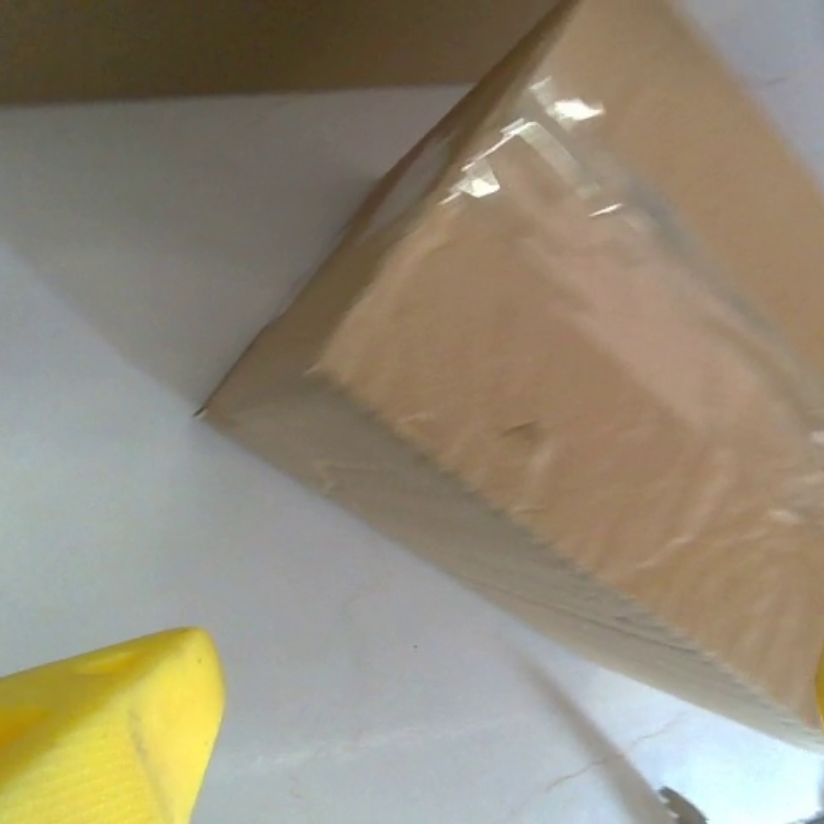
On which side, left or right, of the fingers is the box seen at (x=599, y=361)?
Right.

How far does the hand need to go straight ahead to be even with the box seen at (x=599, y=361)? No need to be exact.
7 centimeters.

